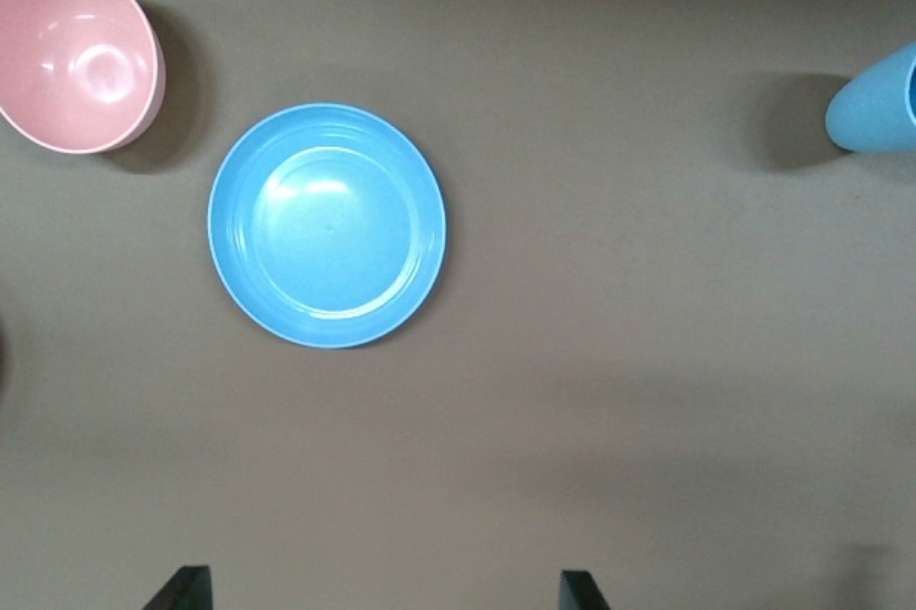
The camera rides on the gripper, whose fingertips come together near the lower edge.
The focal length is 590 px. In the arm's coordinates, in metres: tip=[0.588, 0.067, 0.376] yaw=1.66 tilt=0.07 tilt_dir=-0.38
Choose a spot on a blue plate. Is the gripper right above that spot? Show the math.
Blue plate: at (329, 228)
Where the gripper would land: (427, 362)
Offset right in the image: about -0.082 m
Offset up in the image: about 0.118 m
Image right, in the arm's axes = (cos(yaw), sin(yaw)) = (cos(1.66), sin(1.66)) = (-0.089, 0.996)
Image up, in the arm's axes = (-sin(yaw), cos(yaw)) = (-0.996, -0.089)
Move = offset right * image right + offset up * image up = -0.082 * (-0.089, 0.996) + 0.118 * (-0.996, -0.089) = (-0.110, -0.092) m
Goal = tip + move = (0.588, 0.067) + (-0.110, -0.092) = (0.478, -0.025) m
Length of the move = sqrt((-0.110)^2 + (-0.092)^2) = 0.143 m
Lined up (within 0.02 m)? 0.143 >= 0.02, so no
